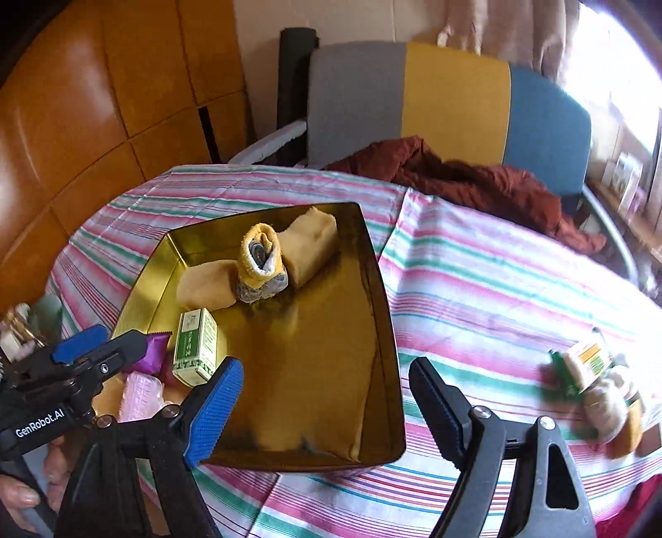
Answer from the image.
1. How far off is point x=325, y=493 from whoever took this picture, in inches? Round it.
6 inches
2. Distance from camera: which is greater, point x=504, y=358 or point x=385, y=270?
point x=385, y=270
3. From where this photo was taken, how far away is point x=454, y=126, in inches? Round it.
26 inches
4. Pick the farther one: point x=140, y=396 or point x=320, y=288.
point x=320, y=288
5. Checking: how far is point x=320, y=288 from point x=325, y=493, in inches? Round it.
8 inches
